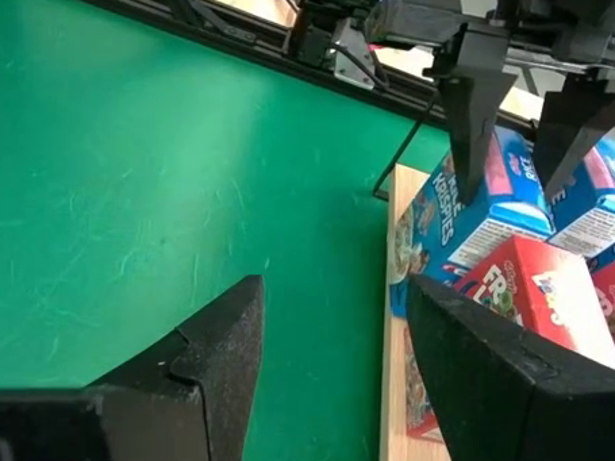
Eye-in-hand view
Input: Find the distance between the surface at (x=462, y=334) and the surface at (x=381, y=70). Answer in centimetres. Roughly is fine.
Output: Somewhere around 52 cm.
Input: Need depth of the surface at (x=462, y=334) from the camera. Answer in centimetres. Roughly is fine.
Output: 8 cm.
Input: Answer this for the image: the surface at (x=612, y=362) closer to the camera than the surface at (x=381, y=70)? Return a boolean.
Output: True
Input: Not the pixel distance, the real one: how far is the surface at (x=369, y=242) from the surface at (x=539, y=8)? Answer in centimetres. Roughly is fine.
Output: Best guess: 25 cm.
